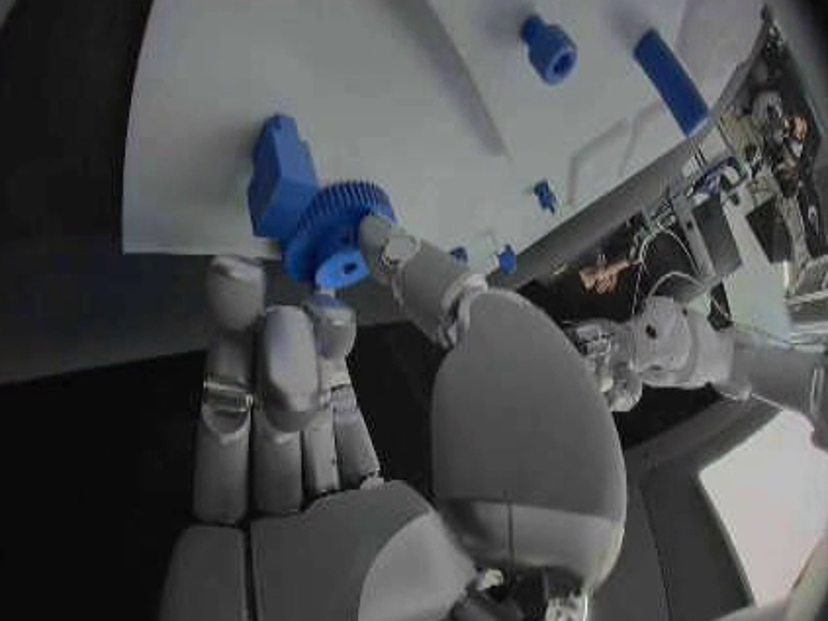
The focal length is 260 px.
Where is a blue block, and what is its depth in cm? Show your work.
Pixel: (282, 185)
Opposite edges: (278, 237), (291, 119)
Size in the image = sqrt((291 - 278)**2 + (237 - 119)**2) = 119 px
Actual size ~ 3.0 cm
Distance = focal length * actual size / size in the image = 260 * 3.0 / 119 = 6.6 cm
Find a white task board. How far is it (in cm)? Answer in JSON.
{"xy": [376, 53], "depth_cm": 6.2}
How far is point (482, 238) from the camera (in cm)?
22.8
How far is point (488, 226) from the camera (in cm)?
21.0
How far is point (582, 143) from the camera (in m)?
0.138
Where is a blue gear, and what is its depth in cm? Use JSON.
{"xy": [322, 249], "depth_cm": 11.3}
